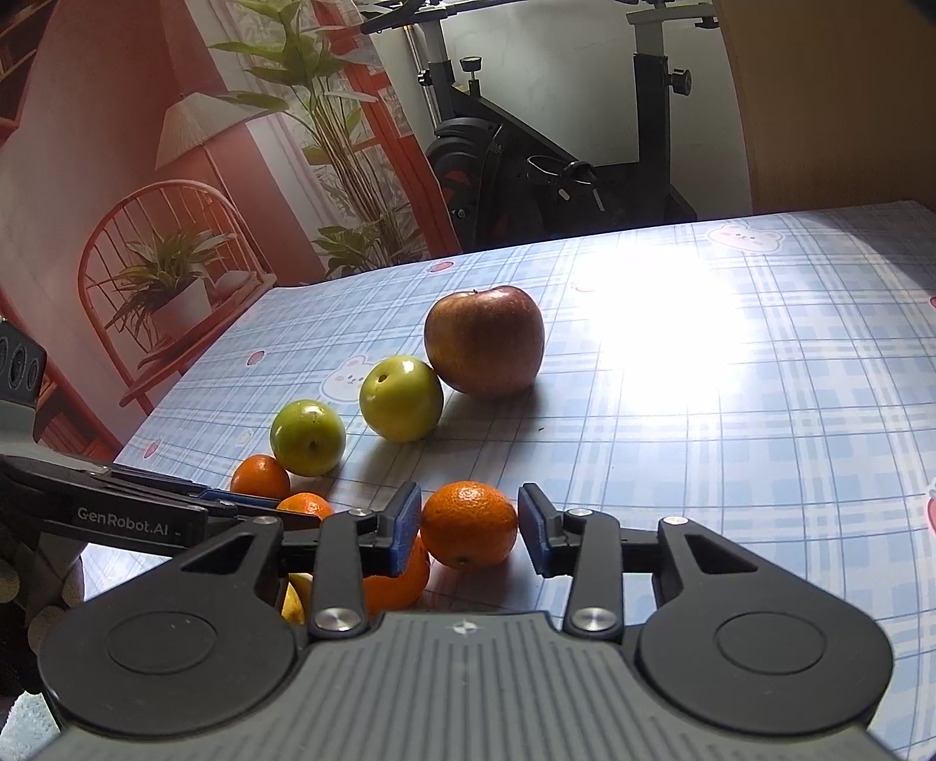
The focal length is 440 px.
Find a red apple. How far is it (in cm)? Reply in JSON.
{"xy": [485, 339], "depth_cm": 21.3}
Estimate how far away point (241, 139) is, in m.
0.766
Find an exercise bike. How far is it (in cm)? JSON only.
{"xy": [512, 186], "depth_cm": 105.2}
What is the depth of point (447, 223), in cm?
117.6
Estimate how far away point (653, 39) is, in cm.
54.7
